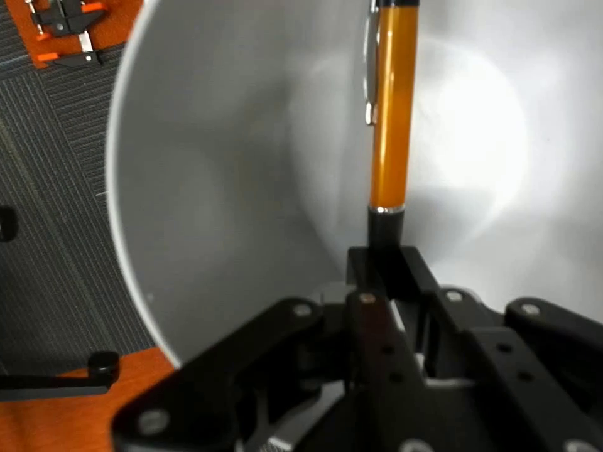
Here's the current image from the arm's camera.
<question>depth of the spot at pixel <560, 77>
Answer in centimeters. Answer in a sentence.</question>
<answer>From the lens, the spot at pixel <560, 77> is about 15.9 cm away.</answer>
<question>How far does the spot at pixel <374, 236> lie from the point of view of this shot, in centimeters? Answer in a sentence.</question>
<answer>The distance between the lens and the spot at pixel <374, 236> is 15.6 cm.</answer>
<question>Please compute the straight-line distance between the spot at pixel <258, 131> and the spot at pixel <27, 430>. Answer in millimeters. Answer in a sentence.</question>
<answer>The Euclidean distance from the spot at pixel <258, 131> to the spot at pixel <27, 430> measures 1318 mm.</answer>
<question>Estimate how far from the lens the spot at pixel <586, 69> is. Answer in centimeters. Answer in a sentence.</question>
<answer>The spot at pixel <586, 69> lies at roughly 15.3 cm from the camera.</answer>
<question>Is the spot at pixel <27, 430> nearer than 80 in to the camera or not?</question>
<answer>yes</answer>
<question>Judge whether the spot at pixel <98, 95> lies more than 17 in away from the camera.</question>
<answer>yes</answer>
